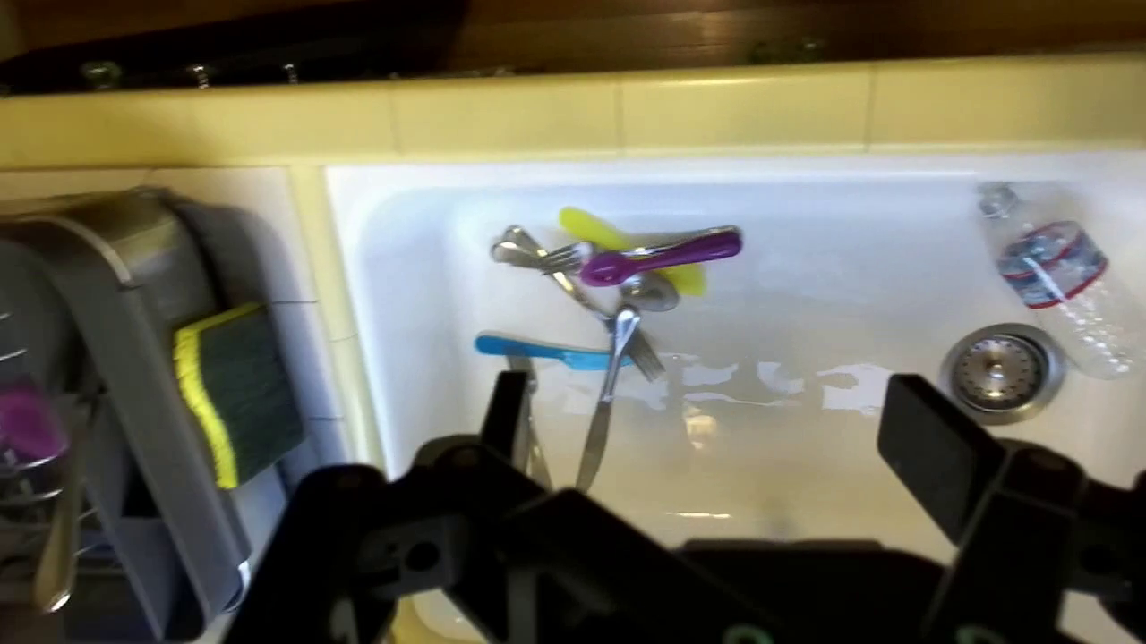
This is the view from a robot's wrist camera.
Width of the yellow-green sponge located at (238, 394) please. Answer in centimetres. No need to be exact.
Roughly 8 centimetres.

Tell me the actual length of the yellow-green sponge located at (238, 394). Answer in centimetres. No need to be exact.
About 12 centimetres, I think.

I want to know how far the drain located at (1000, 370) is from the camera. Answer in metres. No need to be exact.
Somewhere near 0.64 metres.

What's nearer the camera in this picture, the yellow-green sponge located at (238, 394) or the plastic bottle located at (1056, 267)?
Going with the yellow-green sponge.

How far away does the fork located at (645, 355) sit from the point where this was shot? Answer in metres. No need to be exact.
Somewhere near 0.69 metres.

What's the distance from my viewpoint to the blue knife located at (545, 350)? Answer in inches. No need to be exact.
The depth is 28 inches.

